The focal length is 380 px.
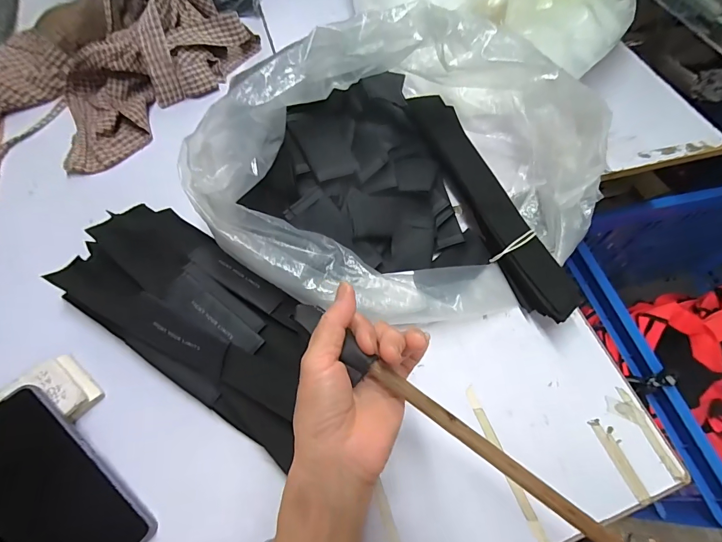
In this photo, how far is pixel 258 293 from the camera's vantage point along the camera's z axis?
401mm

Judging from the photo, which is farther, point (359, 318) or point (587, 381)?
point (587, 381)

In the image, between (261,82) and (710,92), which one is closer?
(261,82)

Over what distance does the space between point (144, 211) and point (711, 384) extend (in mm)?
1303

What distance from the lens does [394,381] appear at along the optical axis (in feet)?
0.849

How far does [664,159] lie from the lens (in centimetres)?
53.9

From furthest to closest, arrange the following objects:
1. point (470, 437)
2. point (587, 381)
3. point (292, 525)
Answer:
1. point (587, 381)
2. point (470, 437)
3. point (292, 525)

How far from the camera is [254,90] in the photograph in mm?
350

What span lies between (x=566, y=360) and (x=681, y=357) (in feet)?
2.823

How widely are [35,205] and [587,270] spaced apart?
3.063 feet

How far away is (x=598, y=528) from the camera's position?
0.237 meters

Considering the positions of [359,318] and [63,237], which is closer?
[359,318]

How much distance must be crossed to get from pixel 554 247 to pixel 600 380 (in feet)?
0.499

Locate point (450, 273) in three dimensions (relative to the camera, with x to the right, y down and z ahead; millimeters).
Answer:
(98, 3, 413)

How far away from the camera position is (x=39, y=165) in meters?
0.498

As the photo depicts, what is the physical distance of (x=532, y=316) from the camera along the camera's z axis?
419 millimetres

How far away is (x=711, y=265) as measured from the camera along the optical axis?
1251mm

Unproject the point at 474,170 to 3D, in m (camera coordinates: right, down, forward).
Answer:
(0.134, -0.118, 0.447)

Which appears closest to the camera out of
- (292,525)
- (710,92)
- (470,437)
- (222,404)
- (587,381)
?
(292,525)

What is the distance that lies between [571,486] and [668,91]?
0.649 metres

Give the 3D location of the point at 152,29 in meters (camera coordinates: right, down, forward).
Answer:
(-0.276, -0.320, 0.526)

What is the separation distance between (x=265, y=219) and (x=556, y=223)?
32.0 cm

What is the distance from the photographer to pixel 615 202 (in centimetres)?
150.2
